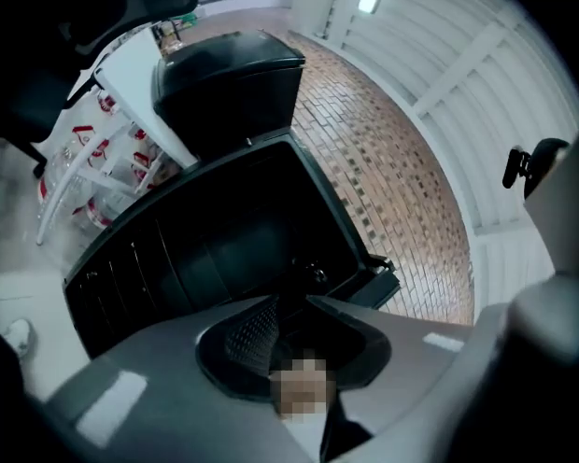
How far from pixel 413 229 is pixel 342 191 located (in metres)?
0.510

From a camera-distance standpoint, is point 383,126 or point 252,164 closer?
point 252,164

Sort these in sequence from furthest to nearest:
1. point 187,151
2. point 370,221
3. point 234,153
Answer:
point 370,221
point 187,151
point 234,153

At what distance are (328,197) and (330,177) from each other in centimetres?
46.5

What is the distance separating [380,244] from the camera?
64.6 cm

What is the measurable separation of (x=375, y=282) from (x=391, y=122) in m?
1.257

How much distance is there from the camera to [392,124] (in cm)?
77.3

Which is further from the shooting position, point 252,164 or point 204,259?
point 204,259

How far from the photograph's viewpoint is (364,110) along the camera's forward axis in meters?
0.755

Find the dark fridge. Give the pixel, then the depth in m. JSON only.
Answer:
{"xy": [223, 247], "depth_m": 0.512}

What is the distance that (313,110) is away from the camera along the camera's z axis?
2.306 feet

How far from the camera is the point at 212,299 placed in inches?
19.27

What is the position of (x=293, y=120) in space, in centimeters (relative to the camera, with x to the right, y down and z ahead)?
(2.4, -62.9, 67.9)

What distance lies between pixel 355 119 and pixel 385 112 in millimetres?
389

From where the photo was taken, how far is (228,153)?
0.244m

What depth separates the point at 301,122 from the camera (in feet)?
2.234

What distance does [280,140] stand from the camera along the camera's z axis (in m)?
0.263

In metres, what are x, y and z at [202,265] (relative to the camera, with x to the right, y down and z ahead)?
(-0.344, 0.135, 0.497)
